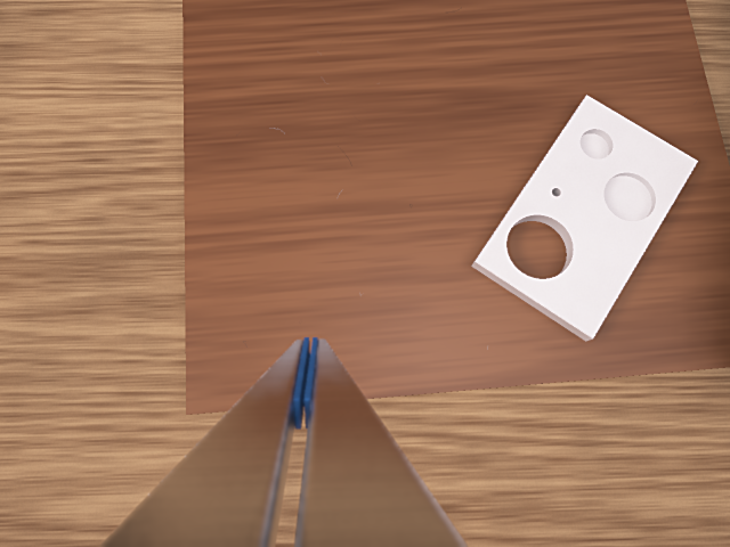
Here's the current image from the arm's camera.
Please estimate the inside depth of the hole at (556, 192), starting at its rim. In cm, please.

0.7 centimeters

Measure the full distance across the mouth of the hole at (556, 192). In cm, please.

0.5 centimeters

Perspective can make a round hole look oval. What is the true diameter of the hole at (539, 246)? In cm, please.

3.5 centimeters

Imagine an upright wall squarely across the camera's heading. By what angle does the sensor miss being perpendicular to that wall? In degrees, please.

14°

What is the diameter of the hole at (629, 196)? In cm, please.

2.8 centimeters

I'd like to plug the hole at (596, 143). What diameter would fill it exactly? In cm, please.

1.8 centimeters

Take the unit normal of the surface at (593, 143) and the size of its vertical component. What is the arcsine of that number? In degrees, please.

90°

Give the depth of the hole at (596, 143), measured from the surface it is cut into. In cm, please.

0.5 centimeters

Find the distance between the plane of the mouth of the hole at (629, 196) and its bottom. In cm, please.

0.4 centimeters

